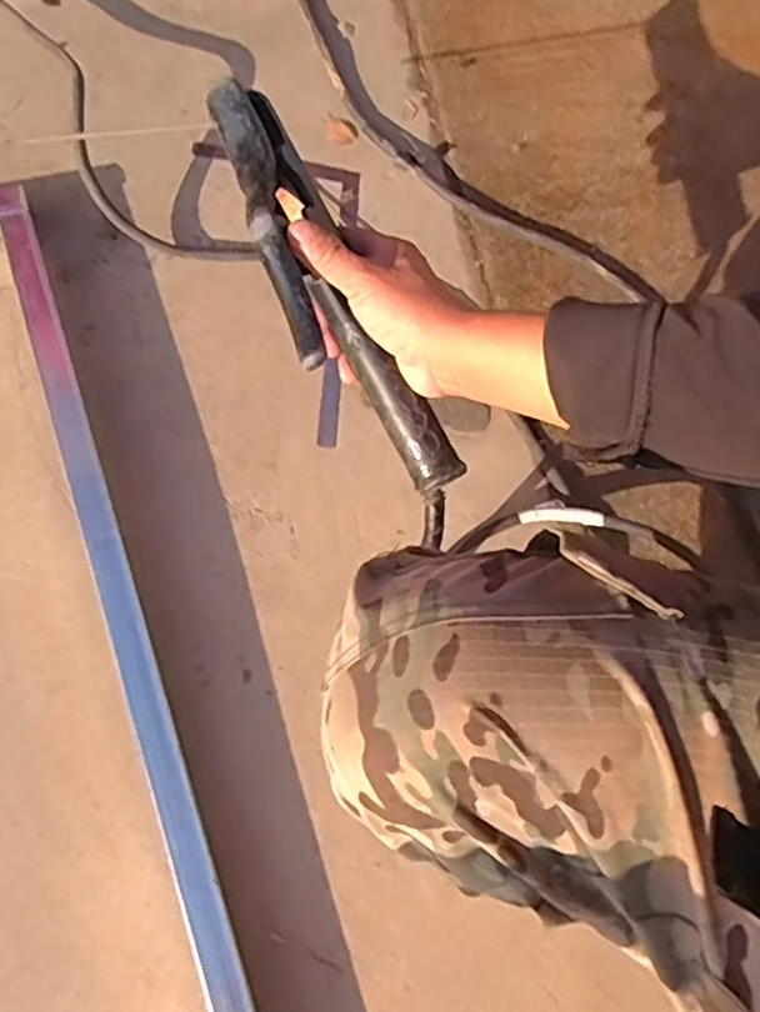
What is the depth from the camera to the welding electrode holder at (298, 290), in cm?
47.0
